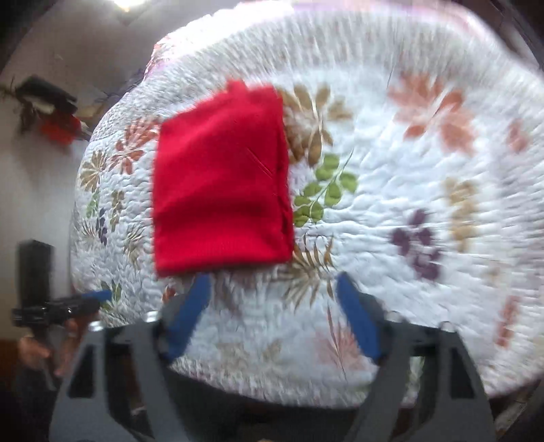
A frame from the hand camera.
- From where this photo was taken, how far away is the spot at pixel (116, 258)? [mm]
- 347 mm
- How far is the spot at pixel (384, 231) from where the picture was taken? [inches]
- 8.4 in
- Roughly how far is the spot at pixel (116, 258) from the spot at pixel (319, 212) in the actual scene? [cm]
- 41.3 cm
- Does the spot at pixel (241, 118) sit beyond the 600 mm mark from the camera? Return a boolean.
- false
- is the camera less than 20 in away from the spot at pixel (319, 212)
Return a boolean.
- true
